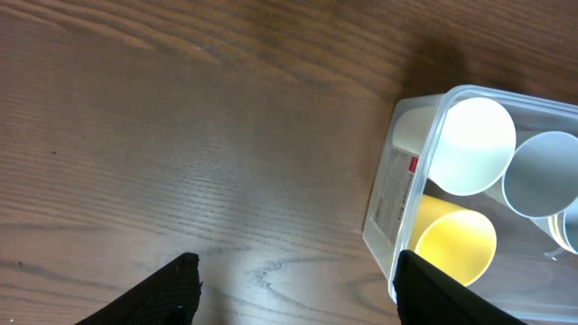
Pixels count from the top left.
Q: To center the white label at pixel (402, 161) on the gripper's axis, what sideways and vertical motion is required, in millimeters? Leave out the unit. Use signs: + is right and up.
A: (98, -39)
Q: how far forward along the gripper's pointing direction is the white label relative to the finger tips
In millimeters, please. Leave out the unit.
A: 160
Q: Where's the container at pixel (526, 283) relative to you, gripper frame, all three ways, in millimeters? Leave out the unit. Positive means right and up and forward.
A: (312, -239, 204)
